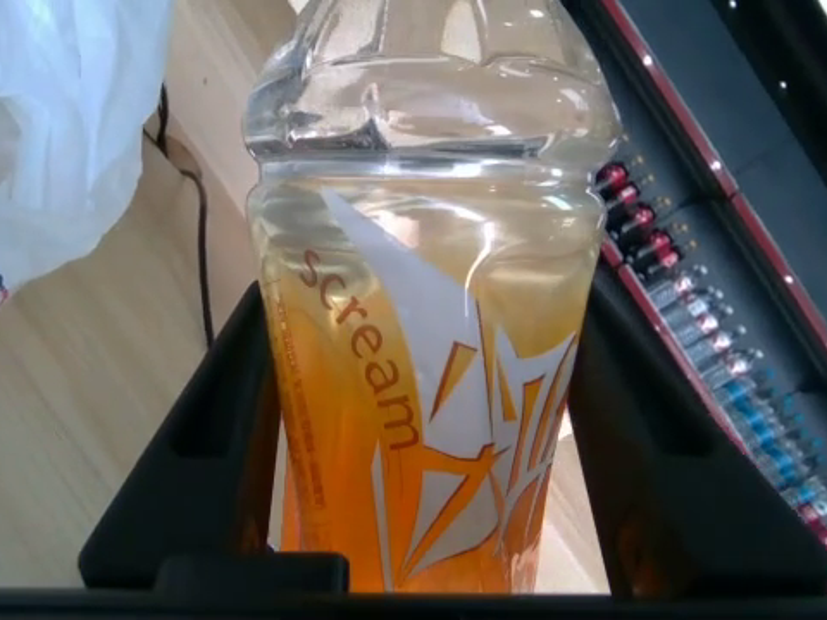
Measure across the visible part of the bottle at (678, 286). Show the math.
Actual span ≈ 19.0 cm
Edge pixels: (650, 300), (707, 272)
Apparent span = sqrt((707 - 650)^2 + (300 - 272)^2) = 64 px
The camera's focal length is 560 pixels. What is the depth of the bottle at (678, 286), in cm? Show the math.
Depth = focal length * actual span / apparent span = 560 * 19.0 / 64 = 166.2 cm
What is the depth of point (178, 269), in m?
0.351
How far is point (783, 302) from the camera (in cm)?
181.4
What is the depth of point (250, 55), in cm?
44.3
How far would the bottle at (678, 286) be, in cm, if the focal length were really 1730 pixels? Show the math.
Depth = focal length * actual span / apparent span = 1730 * 19.0 / 64 = 513.6 cm
